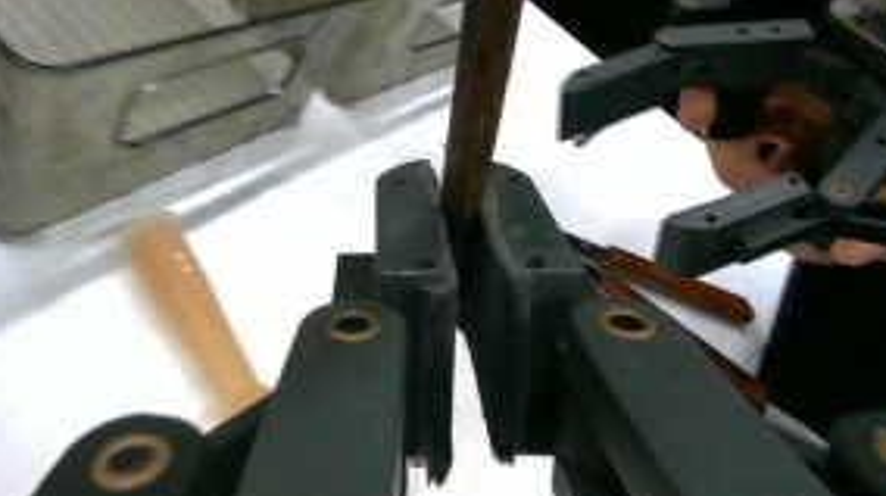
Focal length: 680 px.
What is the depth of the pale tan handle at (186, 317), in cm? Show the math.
Real size ≈ 1.7 cm
Edge pixels: (169, 327), (216, 302)
Apparent size = sqrt((216 - 169)^2 + (327 - 302)^2) = 53 px
Depth = focal length * real size / apparent size = 680 * 1.7 / 53 = 21.8 cm
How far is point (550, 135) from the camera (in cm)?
42.7
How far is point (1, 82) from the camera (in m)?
0.174
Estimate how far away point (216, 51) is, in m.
0.222
